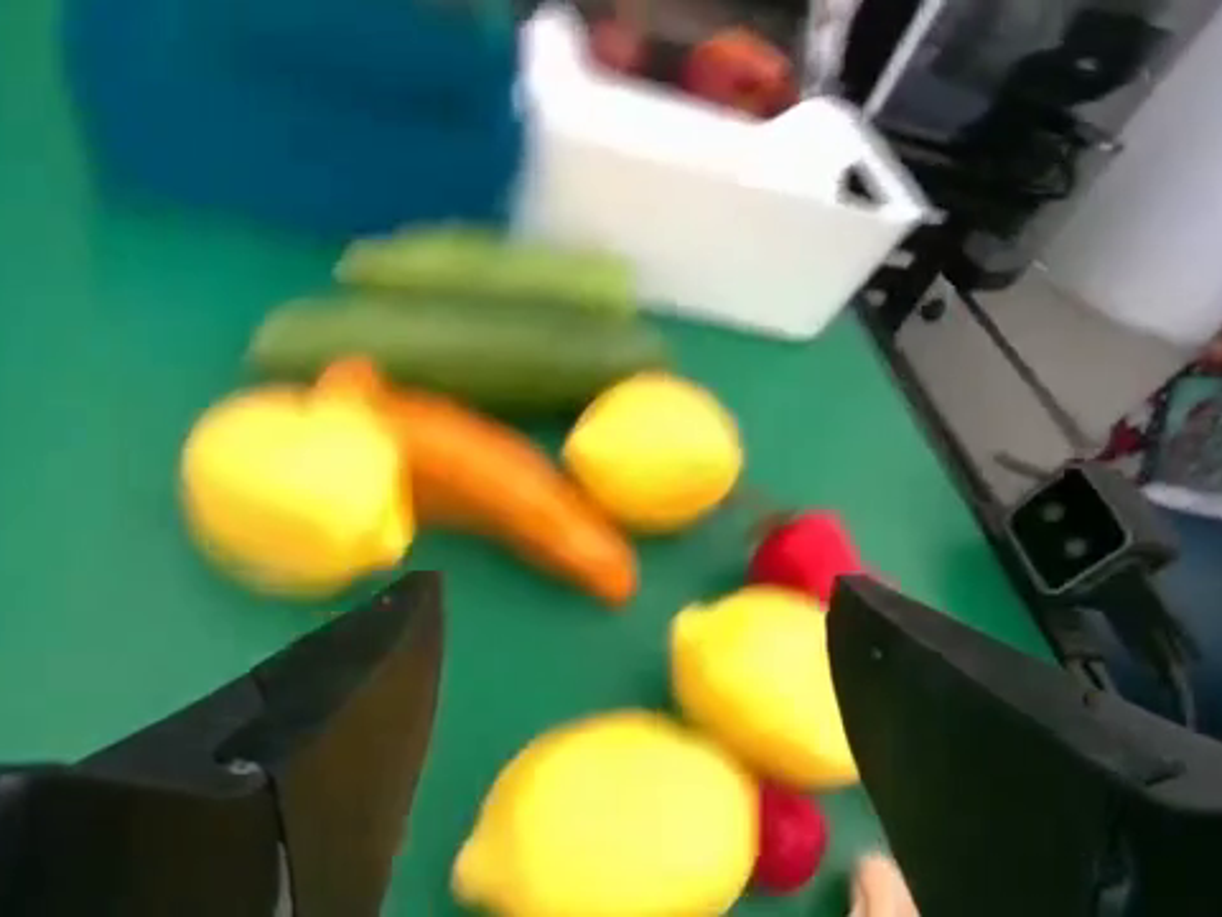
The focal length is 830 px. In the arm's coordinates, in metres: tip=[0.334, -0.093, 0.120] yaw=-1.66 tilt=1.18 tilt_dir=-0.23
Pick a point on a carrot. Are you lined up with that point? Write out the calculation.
Carrot: pixel (495, 490)
Going straight down, the gripper lands at: (442, 886)
Gap right in the image ≈ 0.004 m
Gap up in the image ≈ 0.113 m
Image right, in the arm's axes = (cos(yaw), sin(yaw)) = (cos(-1.66), sin(-1.66)) = (-0.089, -0.996)
Image up, in the arm's axes = (-sin(yaw), cos(yaw)) = (0.996, -0.089)
Move = gap right × image right + gap up × image up = 0.004 × (-0.089, -0.996) + 0.113 × (0.996, -0.089) = (0.112, -0.014) m
New position = tip + move = (0.334, -0.093) + (0.112, -0.014) = (0.446, -0.107) m
Distance to move = √(0.112² + (-0.014)²) = 0.113 m
Lined up (within 0.02 m)? 0.113 ≥ 0.02, so no
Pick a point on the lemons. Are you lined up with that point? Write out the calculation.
Lemons: pixel (294, 485)
Going straight down, the gripper lands at: (442, 886)
Gap right in the image ≈ -0.053 m
Gap up in the image ≈ 0.087 m
Image right, in the arm's axes = (cos(yaw), sin(yaw)) = (cos(-1.66), sin(-1.66)) = (-0.089, -0.996)
Image up, in the arm's axes = (-sin(yaw), cos(yaw)) = (0.996, -0.089)
Move = gap right × image right + gap up × image up = -0.053 × (-0.089, -0.996) + 0.087 × (0.996, -0.089) = (0.091, 0.045) m
New position = tip + move = (0.334, -0.093) + (0.091, 0.045) = (0.425, -0.048) m
Distance to move = √(0.091² + 0.045²) = 0.102 m
Lined up (within 0.02 m)? 0.102 ≥ 0.02, so no
